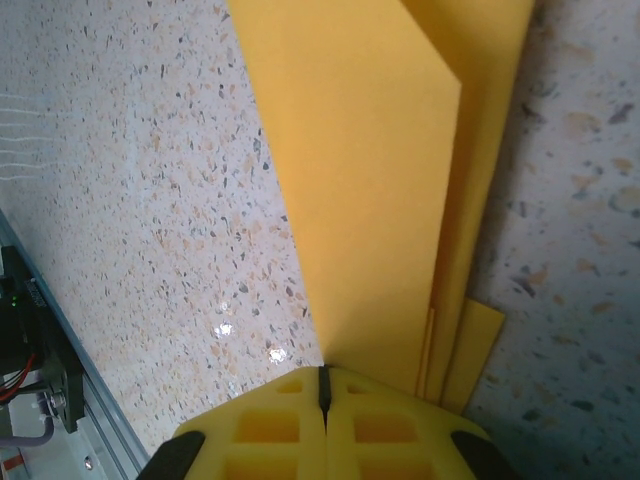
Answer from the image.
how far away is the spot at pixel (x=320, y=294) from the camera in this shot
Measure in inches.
3.4 in
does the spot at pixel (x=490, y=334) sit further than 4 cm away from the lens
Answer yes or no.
yes
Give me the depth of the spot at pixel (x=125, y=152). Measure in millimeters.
160 mm
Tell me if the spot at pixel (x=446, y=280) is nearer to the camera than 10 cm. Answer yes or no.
yes
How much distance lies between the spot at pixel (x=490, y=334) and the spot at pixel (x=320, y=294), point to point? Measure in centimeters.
3.6 cm
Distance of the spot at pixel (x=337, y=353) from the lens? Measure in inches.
3.4 in
